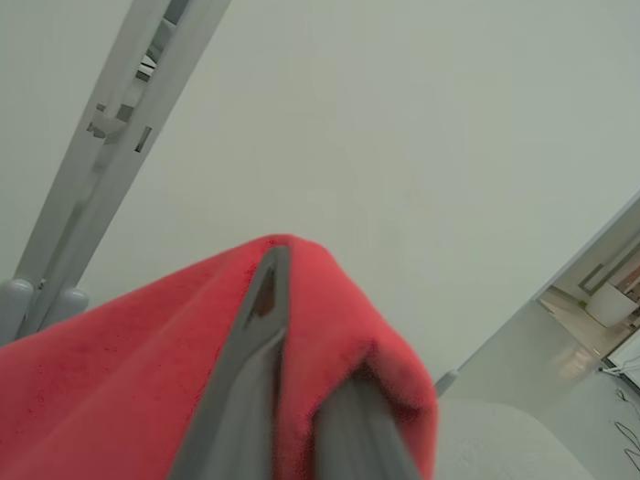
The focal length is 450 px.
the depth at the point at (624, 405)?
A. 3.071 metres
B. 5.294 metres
A
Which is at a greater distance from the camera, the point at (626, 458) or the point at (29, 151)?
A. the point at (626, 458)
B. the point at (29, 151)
A
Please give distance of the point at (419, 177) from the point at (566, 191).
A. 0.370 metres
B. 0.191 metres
A
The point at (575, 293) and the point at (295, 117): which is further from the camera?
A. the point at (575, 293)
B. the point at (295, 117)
A
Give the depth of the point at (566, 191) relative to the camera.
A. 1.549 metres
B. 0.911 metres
B
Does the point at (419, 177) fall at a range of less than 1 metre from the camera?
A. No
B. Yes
B
